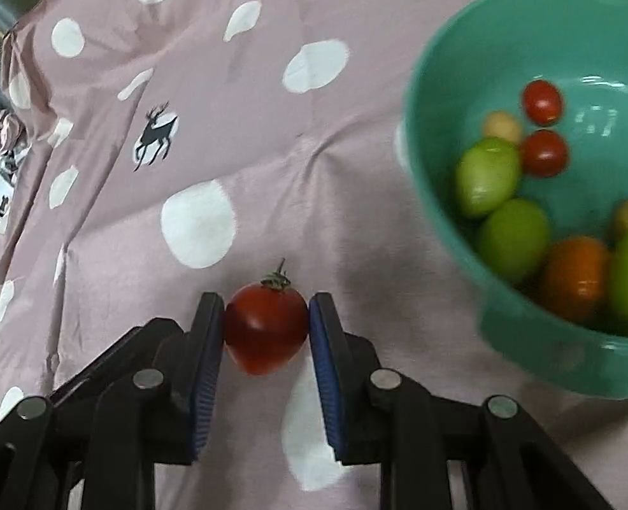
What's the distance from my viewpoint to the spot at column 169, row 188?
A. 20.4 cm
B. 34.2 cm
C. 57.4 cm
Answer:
B
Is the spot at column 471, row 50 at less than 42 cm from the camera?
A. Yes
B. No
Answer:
A
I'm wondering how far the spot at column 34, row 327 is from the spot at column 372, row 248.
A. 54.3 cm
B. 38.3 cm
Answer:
B
